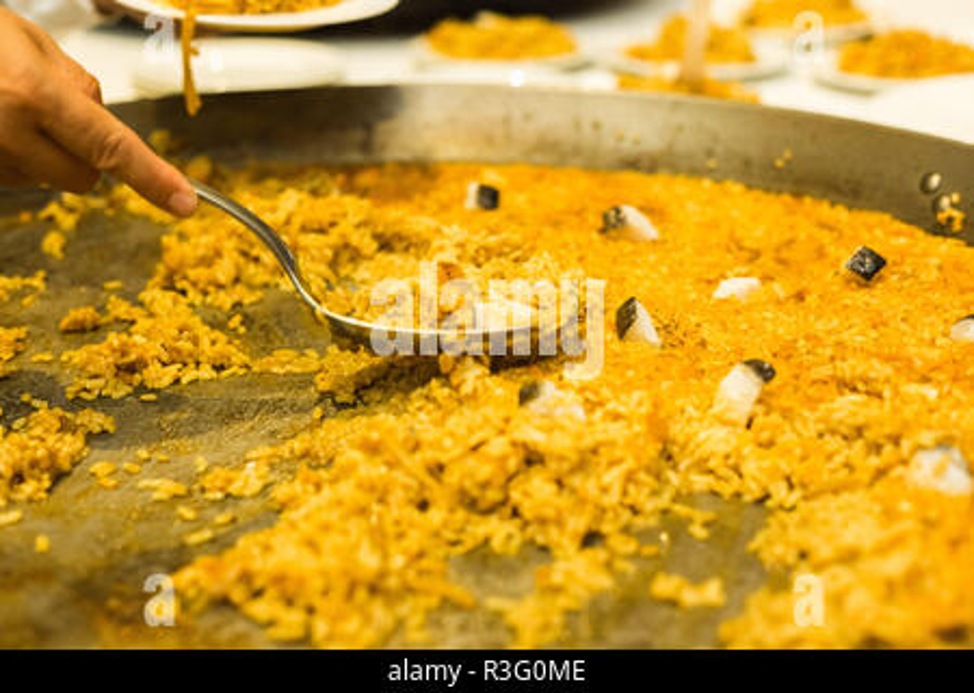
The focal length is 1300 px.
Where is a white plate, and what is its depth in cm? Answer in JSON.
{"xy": [239, 66], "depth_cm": 129.2}
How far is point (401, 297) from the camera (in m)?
0.83
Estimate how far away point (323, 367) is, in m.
0.84
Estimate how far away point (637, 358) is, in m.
0.81
